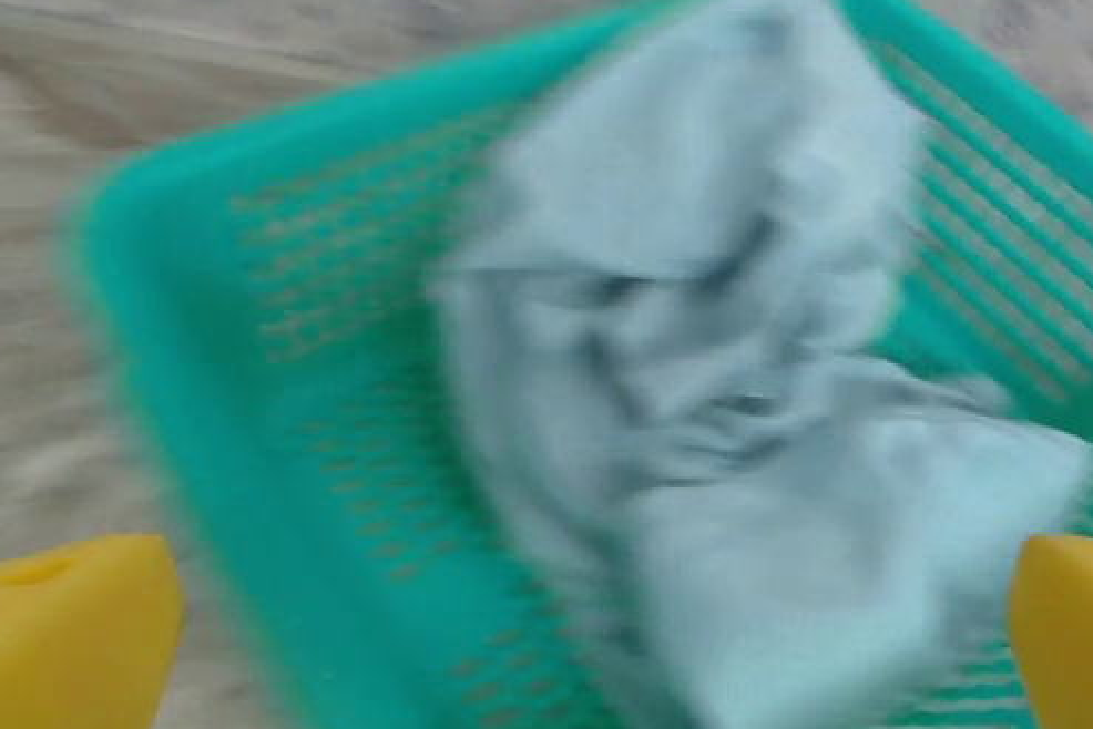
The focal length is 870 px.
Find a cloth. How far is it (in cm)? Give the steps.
Pixel: (777, 524)
Opposite edges: (566, 82), (930, 676)
Size in the image = √((930 − 566)² + (676 − 82)²) = 697 px
True size ≈ 20.9 cm
Depth = focal length × true size ÷ size in the image = 870 × 20.9 ÷ 697 = 26.1 cm
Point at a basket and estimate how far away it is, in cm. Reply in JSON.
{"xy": [253, 255], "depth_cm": 27.0}
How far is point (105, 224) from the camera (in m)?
0.23
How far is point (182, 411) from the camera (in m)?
0.20
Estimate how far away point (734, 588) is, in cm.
23.1
